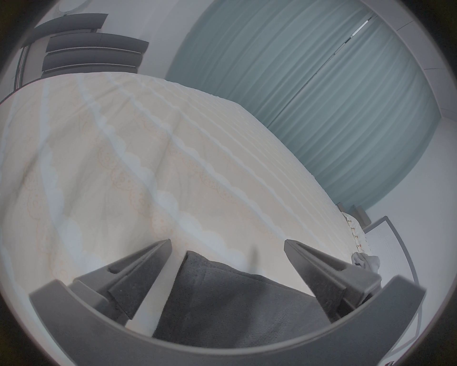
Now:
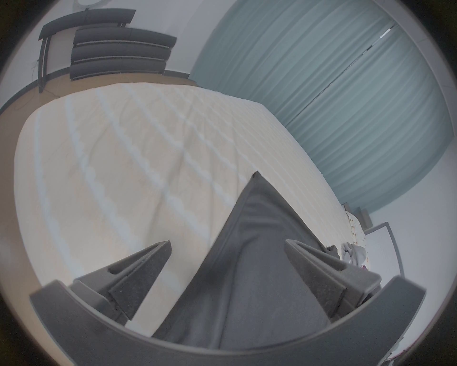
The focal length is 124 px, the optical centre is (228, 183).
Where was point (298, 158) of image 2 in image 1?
[287, 158]
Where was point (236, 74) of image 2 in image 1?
[211, 76]
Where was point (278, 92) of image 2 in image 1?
[256, 91]
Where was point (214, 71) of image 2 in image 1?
[188, 75]
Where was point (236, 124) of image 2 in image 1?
[191, 111]
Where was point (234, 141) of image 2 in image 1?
[172, 129]
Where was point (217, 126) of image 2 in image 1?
[147, 109]
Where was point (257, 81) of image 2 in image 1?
[233, 81]
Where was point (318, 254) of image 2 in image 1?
on the gripper
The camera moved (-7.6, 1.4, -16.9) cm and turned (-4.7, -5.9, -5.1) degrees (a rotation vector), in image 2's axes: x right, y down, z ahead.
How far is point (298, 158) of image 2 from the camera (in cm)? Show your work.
In image 1: (287, 158)
Lens distortion: too large to triangulate
Estimated depth ≈ 70.8 cm
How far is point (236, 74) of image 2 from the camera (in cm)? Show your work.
In image 1: (211, 76)
Lens distortion: too large to triangulate
Estimated depth ≈ 126.4 cm
